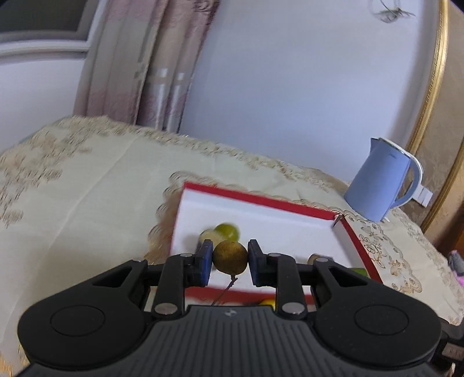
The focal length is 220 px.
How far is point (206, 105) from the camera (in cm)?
122.2
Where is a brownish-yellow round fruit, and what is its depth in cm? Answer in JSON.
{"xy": [229, 254], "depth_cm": 12.9}
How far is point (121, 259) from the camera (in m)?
0.217
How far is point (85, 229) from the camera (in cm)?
22.8
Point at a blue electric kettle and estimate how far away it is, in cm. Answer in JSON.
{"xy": [373, 191], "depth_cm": 52.4}
